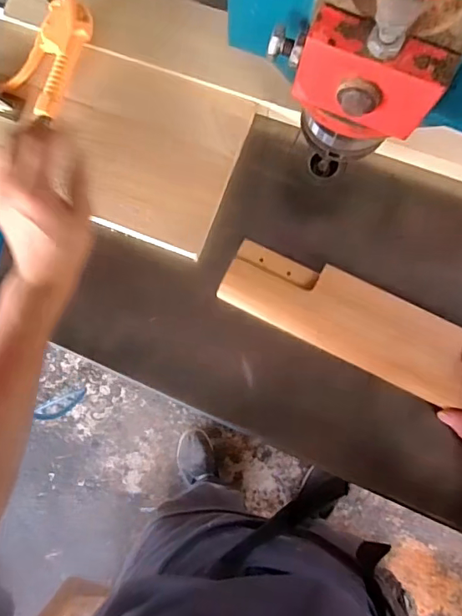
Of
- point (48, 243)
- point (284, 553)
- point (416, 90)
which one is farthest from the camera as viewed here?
point (284, 553)

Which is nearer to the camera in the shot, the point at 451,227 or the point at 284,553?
the point at 284,553

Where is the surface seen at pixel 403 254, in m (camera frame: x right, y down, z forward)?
(0.190, -0.055, 0.567)

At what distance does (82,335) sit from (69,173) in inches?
6.80

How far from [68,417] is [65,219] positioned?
112.1 cm

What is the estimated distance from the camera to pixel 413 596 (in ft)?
4.387

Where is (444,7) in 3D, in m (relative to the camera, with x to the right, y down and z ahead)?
(0.087, -0.124, 0.223)

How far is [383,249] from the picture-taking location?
0.575 metres

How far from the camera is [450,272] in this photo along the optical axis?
55.1 centimetres

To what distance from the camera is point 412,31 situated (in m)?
0.229

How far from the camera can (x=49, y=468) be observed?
1393 millimetres

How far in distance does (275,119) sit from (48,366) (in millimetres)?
1125

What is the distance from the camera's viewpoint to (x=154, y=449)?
4.537ft

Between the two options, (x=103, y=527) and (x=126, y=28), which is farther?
(x=103, y=527)

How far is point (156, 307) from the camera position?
525 mm

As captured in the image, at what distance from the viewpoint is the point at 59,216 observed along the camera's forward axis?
1.381 feet

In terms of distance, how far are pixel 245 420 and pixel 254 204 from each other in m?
0.254

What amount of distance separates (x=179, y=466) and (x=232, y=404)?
3.057 ft

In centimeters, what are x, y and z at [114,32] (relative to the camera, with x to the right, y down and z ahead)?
(-13.1, -29.6, 53.9)

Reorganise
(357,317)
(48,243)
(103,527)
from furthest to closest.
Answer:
(103,527) > (357,317) > (48,243)

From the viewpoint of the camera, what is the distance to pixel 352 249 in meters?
0.587

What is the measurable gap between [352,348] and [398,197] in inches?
6.93
